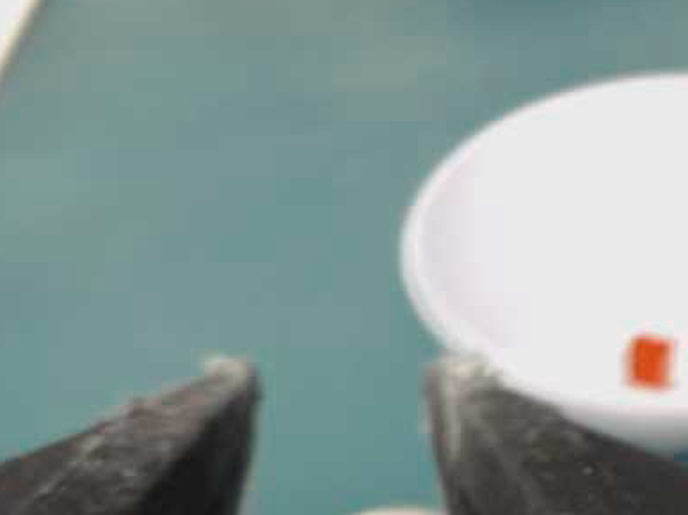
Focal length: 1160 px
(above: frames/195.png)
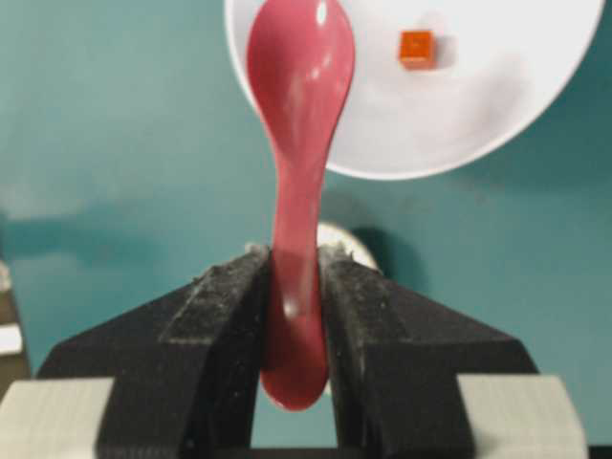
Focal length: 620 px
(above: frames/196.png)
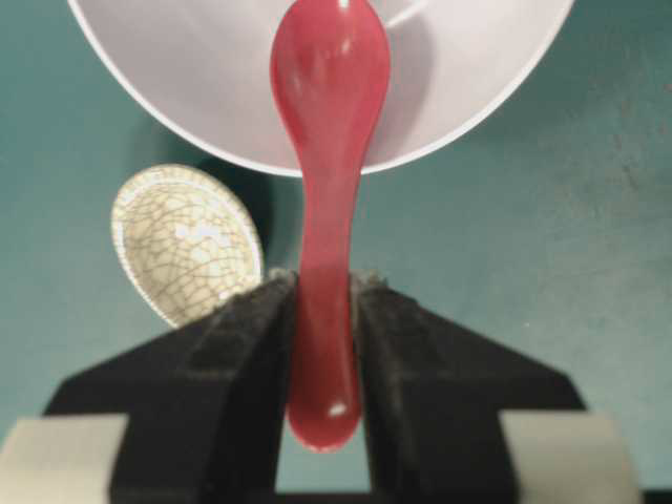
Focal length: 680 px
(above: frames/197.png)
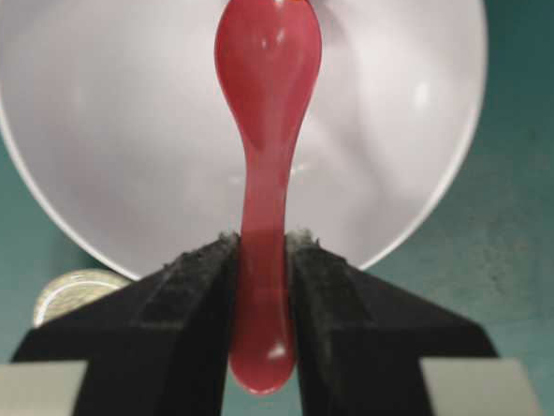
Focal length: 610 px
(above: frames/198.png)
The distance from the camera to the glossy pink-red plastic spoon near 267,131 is 17 centimeters.
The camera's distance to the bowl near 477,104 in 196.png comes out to 27 centimeters.
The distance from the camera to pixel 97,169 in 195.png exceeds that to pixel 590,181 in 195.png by 14 centimeters.
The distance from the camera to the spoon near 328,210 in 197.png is 17 centimeters.
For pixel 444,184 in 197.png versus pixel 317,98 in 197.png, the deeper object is pixel 444,184 in 197.png.
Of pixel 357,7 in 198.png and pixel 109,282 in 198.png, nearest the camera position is pixel 357,7 in 198.png.
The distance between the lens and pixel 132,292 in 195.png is 48 centimeters.
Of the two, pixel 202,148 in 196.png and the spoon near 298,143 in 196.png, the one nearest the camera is the spoon near 298,143 in 196.png.
